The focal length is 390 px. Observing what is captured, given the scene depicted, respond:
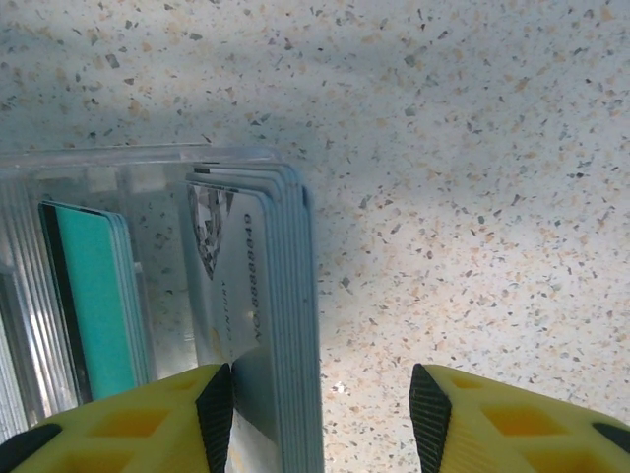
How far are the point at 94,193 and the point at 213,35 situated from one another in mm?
68

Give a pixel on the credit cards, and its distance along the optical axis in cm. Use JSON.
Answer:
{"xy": [261, 315], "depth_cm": 7.6}

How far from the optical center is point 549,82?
0.468 feet

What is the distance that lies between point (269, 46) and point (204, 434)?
4.62 inches

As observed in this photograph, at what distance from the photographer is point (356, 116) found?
0.453 feet

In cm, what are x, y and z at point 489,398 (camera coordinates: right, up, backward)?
(3.2, -2.9, -7.1)

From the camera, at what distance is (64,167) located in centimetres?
13.0

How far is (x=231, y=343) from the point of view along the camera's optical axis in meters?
0.09

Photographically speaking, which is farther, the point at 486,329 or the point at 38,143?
the point at 486,329

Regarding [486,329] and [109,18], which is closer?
[109,18]

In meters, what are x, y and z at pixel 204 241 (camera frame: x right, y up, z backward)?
(-0.029, 0.000, -0.101)

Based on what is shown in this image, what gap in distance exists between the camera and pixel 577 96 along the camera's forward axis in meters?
0.14

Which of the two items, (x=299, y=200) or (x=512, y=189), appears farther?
(x=512, y=189)

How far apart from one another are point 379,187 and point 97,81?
0.339ft

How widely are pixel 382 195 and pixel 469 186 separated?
0.03 meters

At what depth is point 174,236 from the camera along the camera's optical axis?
0.14 meters

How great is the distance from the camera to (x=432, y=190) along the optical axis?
0.15 m

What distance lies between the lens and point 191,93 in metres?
0.13
